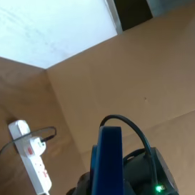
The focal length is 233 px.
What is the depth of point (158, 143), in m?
0.955
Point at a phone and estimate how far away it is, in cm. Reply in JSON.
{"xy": [108, 175], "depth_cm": 7.9}
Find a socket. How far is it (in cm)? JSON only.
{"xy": [37, 164], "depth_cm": 62.9}
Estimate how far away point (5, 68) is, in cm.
71.7
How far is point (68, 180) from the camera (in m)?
0.829
